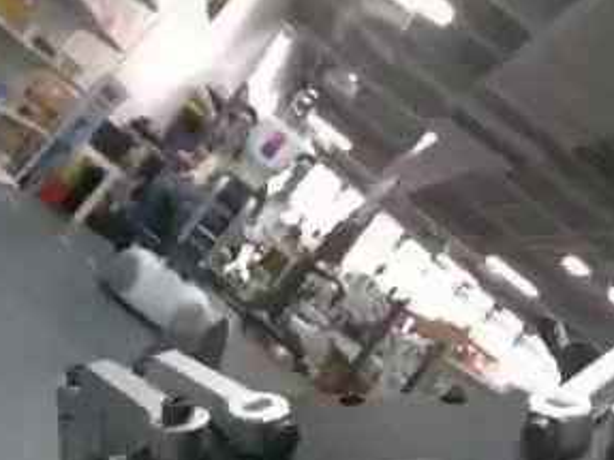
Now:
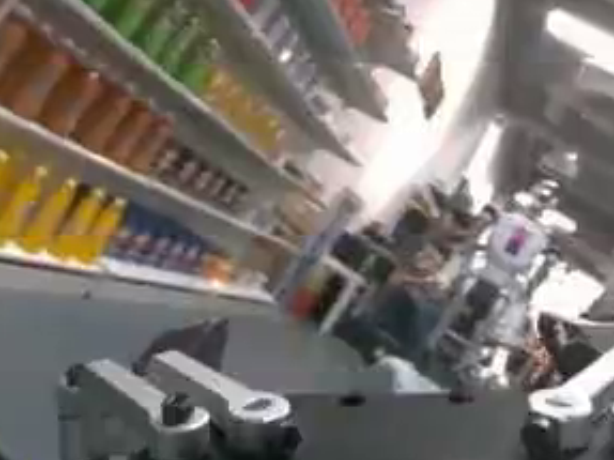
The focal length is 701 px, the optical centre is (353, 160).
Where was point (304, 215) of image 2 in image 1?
[60, 97]
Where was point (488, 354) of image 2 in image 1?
[235, 250]
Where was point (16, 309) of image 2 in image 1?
out of view
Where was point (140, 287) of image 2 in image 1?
out of view
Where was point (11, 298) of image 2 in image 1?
out of view
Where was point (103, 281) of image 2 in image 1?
out of view
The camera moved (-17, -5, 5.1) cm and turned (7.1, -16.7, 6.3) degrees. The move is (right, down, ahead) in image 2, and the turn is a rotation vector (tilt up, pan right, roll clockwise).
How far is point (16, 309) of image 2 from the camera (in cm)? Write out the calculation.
Match in image 1: out of view, so can't triangulate
Depth ≈ 171.6 cm
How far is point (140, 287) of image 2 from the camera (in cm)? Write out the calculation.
Match in image 1: out of view, so can't triangulate
Depth ≈ 249.0 cm
